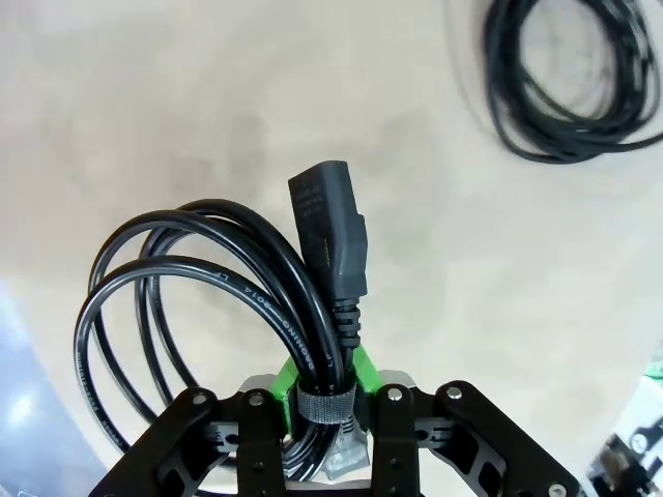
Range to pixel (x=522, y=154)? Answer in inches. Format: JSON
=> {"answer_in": 7.4}
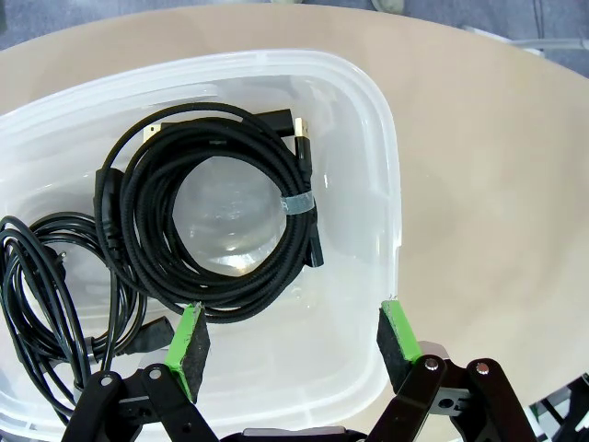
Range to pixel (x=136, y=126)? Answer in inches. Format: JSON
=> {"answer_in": 7.2}
